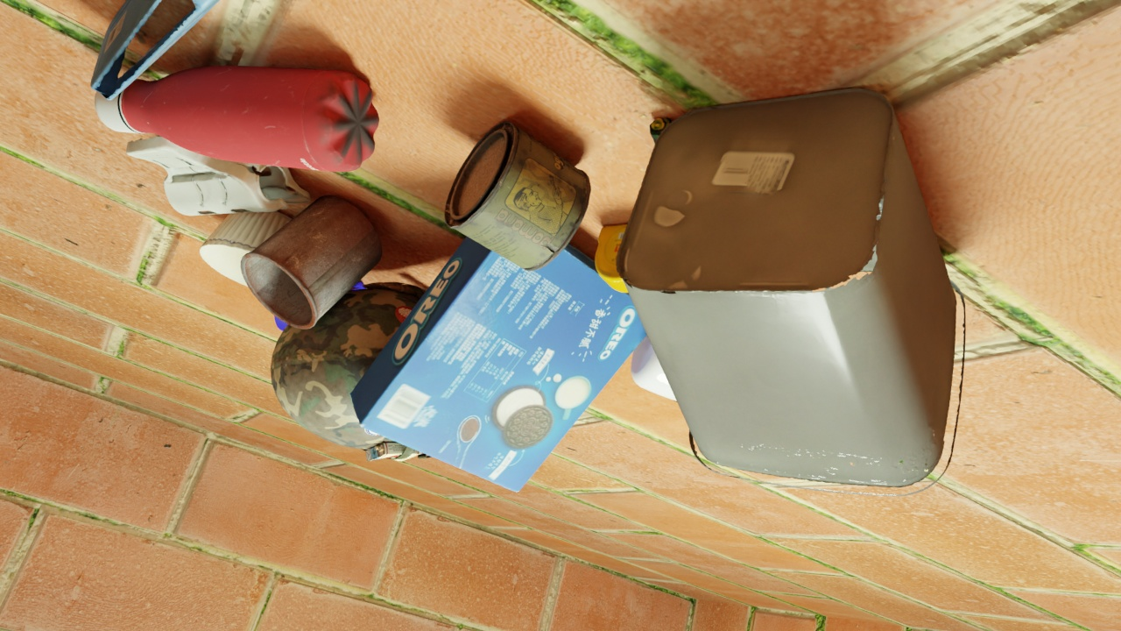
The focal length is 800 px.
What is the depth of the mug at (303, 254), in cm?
79.5
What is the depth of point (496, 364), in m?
0.733
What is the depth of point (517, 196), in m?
0.575
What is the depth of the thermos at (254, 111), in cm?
62.6
